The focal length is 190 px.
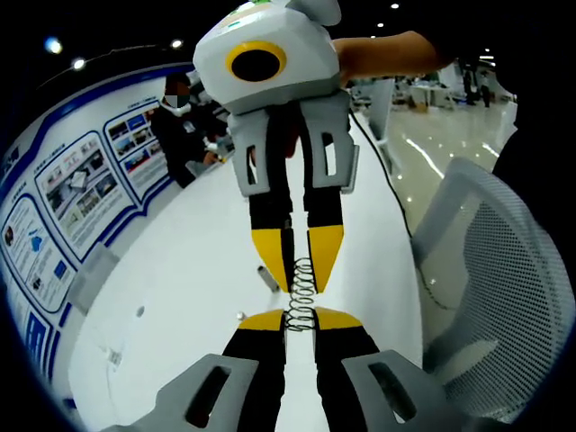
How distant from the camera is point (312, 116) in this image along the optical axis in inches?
4.13

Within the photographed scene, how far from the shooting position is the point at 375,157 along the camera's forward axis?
0.556 metres

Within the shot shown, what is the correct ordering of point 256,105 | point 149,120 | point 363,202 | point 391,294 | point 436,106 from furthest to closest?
point 436,106
point 149,120
point 363,202
point 391,294
point 256,105

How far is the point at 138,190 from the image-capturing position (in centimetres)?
163.9

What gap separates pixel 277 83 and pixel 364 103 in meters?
5.299

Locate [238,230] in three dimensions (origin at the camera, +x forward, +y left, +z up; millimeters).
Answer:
(483, 142, -27)

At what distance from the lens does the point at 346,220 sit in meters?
0.377

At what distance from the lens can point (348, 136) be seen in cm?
10.2

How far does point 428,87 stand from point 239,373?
538.8 cm

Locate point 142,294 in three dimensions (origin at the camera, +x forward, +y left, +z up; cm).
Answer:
(39.8, 44.3, -21.8)

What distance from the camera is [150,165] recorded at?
178.3 centimetres

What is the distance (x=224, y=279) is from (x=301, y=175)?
410mm

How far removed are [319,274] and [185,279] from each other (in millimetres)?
407

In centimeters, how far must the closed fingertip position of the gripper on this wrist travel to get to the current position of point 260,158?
10.1

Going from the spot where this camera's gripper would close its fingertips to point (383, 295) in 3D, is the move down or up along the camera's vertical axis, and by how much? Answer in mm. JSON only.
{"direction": "down", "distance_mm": 46}

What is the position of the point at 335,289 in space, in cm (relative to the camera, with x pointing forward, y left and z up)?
(26.7, -6.2, -10.2)

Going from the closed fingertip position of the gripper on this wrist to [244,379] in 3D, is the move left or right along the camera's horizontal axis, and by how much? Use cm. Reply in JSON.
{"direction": "left", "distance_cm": 2.0}

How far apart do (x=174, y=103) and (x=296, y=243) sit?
1.354m

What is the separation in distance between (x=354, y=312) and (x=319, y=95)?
24.8 centimetres

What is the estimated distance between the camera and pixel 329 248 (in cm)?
11.0

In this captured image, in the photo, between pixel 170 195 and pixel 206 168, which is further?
pixel 170 195

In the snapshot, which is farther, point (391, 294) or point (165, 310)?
point (165, 310)

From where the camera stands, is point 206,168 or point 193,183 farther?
point 206,168

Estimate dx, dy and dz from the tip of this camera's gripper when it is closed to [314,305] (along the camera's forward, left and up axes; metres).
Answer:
(0.141, -0.027, -0.065)

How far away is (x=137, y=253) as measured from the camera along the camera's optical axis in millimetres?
640

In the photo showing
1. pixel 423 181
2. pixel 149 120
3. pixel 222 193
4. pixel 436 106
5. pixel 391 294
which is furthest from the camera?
pixel 436 106

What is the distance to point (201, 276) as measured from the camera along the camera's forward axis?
38.7 cm
